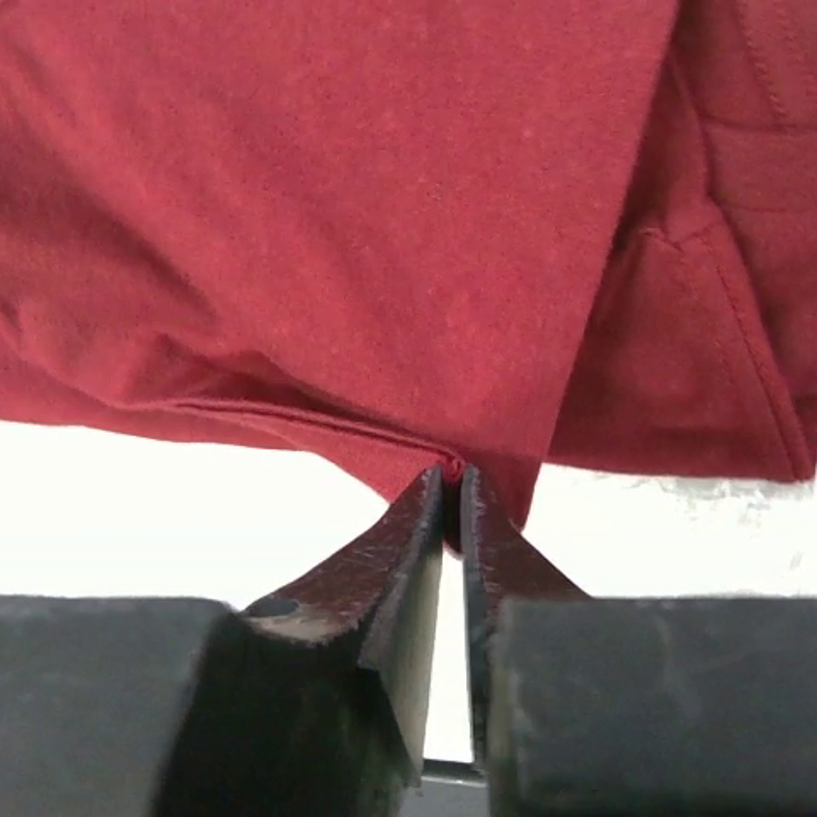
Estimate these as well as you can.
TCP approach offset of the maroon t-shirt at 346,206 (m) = 0.070
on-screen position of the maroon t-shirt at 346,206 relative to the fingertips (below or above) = above
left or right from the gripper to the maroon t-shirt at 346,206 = left
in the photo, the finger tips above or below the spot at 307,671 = above
